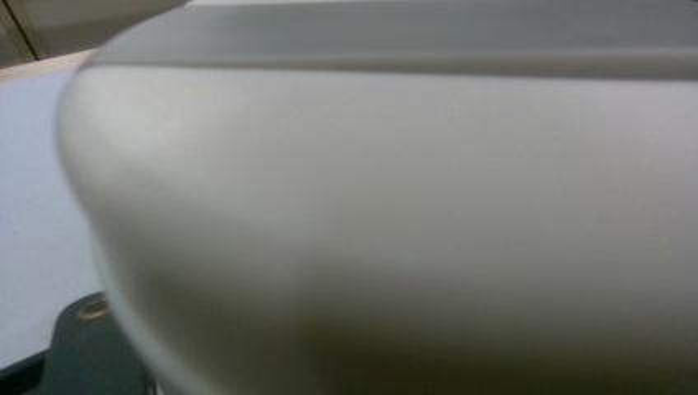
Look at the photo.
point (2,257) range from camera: 6.4 in
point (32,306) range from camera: 5.7 in
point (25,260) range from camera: 6.4 in
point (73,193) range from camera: 7.3 in
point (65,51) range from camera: 46.4 in
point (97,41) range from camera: 48.6 in
